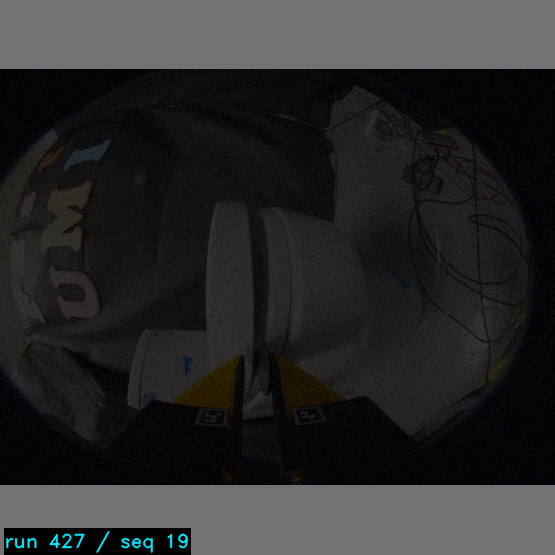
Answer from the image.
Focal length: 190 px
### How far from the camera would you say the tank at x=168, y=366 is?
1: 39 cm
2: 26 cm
1

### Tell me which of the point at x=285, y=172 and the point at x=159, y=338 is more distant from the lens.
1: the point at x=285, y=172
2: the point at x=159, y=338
1

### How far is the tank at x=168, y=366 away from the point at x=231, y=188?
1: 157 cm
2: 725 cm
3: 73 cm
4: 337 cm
3

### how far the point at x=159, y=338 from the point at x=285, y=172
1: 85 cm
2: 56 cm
1

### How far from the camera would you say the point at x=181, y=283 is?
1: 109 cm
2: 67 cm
2

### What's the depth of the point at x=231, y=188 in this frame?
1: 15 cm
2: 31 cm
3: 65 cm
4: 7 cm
3

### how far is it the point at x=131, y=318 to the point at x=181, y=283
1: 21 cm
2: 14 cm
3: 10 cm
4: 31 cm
4

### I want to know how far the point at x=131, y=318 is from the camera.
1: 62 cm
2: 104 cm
1

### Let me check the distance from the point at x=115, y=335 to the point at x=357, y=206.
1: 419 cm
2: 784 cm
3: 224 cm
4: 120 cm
4

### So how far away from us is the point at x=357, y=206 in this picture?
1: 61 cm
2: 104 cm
1

